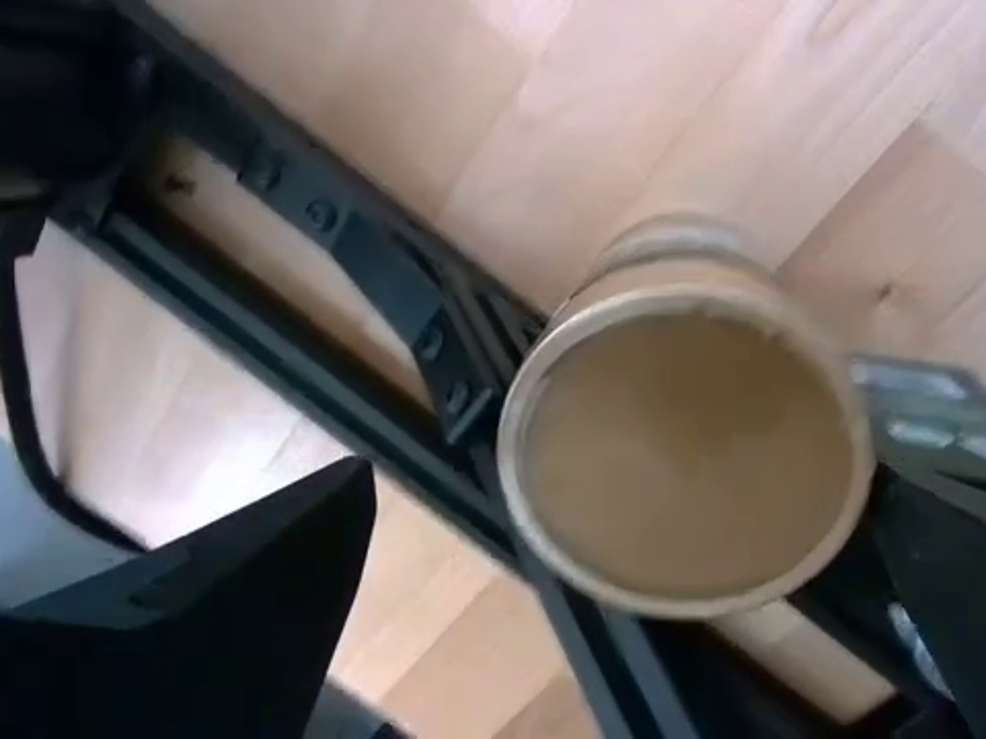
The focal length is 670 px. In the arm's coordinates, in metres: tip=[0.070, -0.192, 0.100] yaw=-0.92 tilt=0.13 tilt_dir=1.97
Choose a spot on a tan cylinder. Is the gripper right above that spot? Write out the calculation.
Tan cylinder: at (689, 454)
Going straight down, the gripper lands at: (607, 492)
Error right in the image ≈ 0.013 m
Error up in the image ≈ 0.009 m
Image right, in the arm's axes = (cos(yaw), sin(yaw)) = (cos(-0.92), sin(-0.92)) = (0.606, -0.796)
Image up, in the arm's axes = (-sin(yaw), cos(yaw)) = (0.796, 0.606)
Move = error right × image right + error up × image up = 0.013 × (0.606, -0.796) + 0.009 × (0.796, 0.606) = (0.015, -0.005) m
Target = tip + move = (0.070, -0.192) + (0.015, -0.005) = (0.085, -0.197) m
Length of the move = √(0.015² + (-0.005)²) = 0.016 m
Lined up (within 0.02 m)? 0.016 < 0.02, so yes
